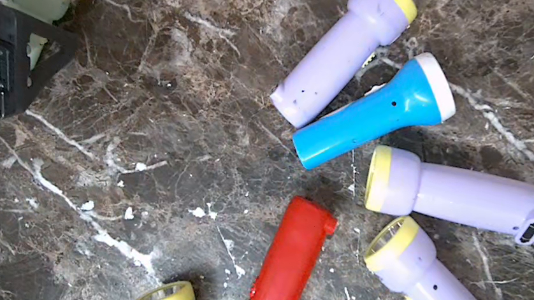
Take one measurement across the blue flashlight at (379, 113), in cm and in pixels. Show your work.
Real size ≈ 11.3 cm
Opposite edges: (298, 154), (446, 80)
Size in pixels = sqrt((446 - 298)^2 + (154 - 80)^2) = 165 px
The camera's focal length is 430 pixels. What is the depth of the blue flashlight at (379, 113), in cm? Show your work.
Distance = focal length * real size / size in pixels = 430 * 11.3 / 165 = 29.4 cm
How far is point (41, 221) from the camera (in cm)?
38.2
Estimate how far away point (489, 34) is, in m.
0.33
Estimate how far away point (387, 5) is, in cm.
29.7
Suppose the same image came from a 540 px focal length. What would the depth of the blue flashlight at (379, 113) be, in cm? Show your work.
Distance = focal length * real size / size in pixels = 540 * 11.3 / 165 = 37.0 cm
